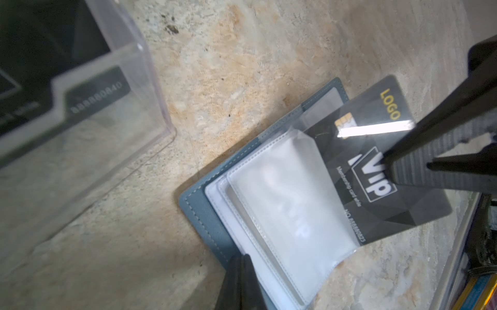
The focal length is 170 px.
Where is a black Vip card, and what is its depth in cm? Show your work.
Pixel: (385, 208)
Edge pixels: (349, 102), (406, 229)
Size in pixels = sqrt((406 - 349)^2 + (229 - 102)^2) = 139 px
Physical size ≈ 7.5 cm
Depth = focal length * physical size / size in pixels = 170 * 7.5 / 139 = 9.2 cm
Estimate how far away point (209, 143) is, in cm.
10.0
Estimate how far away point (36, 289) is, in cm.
6.6
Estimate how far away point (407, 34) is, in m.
0.223
